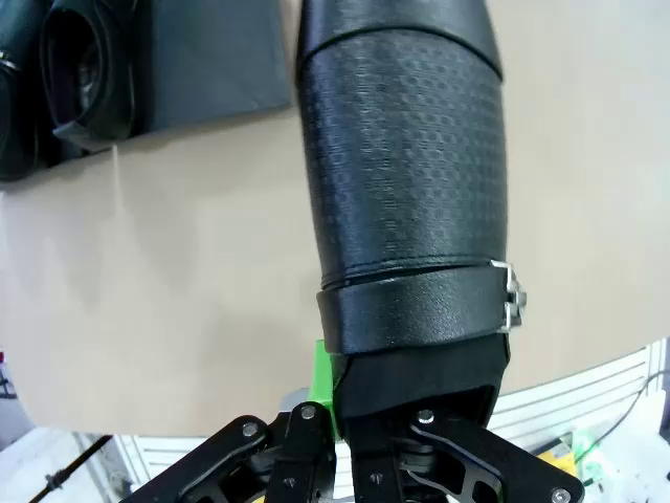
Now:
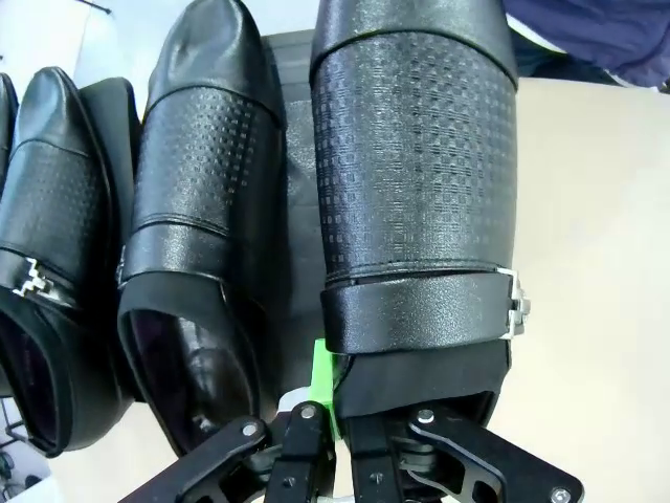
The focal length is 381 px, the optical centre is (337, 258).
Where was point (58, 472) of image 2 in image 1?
out of view
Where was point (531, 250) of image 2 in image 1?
hidden
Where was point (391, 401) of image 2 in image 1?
moved
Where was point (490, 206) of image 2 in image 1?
moved
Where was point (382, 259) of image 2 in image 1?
moved
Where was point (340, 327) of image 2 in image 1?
on the gripper
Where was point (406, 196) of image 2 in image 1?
moved
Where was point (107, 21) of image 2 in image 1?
out of view
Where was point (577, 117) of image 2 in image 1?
out of view
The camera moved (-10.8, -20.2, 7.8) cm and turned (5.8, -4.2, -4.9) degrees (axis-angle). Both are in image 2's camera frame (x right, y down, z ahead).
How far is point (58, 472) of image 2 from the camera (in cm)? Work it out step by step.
Same point in image 1: out of view, so can't triangulate
Depth by eye ≈ 35.4 cm
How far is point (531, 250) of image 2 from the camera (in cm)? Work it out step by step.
Same point in image 1: hidden, so can't triangulate
Depth by eye ≈ 30.2 cm
